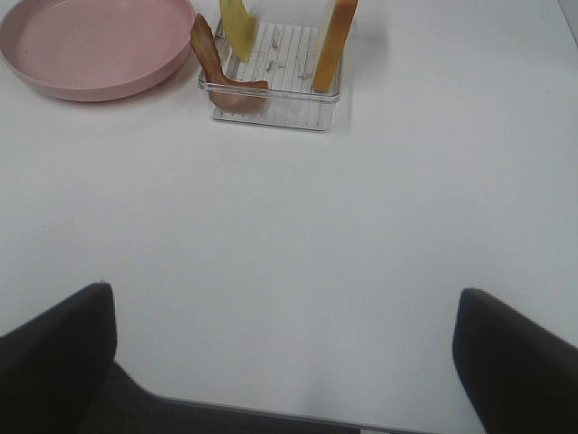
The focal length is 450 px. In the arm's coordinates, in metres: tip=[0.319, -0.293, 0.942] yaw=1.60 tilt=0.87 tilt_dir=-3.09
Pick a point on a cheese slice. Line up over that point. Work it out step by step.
Cheese slice: pixel (338, 15)
Where the gripper would land: (289, 400)
Offset right in the image ≈ 0.043 m
Offset up in the image ≈ 0.309 m
Image right, in the arm's axes = (cos(yaw), sin(yaw)) = (cos(1.60), sin(1.60)) = (-0.029, 1.000)
Image up, in the arm's axes = (-sin(yaw), cos(yaw)) = (-1.000, -0.029)
Move = offset right × image right + offset up × image up = 0.043 × (-0.029, 1.000) + 0.309 × (-1.000, -0.029) = (-0.310, 0.034) m
New position = tip + move = (0.319, -0.293) + (-0.310, 0.034) = (0.009, -0.259) m
Distance to move = √((-0.310)² + 0.034²) = 0.312 m
Lined up to begin with (within 0.02 m)? 0.312 ≥ 0.02, so no
